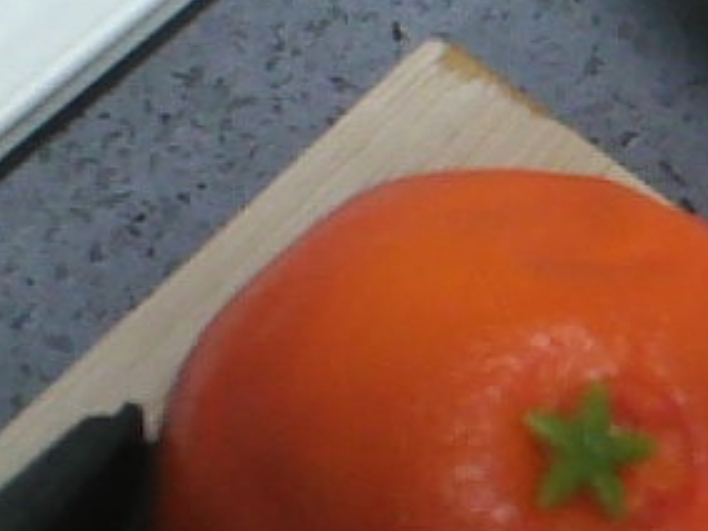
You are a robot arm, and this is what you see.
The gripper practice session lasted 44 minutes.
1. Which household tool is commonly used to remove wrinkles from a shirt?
An iron
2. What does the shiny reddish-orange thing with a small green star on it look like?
A tomato
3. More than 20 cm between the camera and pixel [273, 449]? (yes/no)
no
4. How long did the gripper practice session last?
44 minutes
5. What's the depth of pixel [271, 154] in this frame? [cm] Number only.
19.0
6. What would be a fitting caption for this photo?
A red-orange tomato rests on a pale wooden board over a speckled grey surface.
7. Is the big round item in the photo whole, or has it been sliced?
It looks whole, with no slices cut from the part in view.
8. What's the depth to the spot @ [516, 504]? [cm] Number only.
8.9
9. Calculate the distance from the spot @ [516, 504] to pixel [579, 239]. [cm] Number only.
2.5
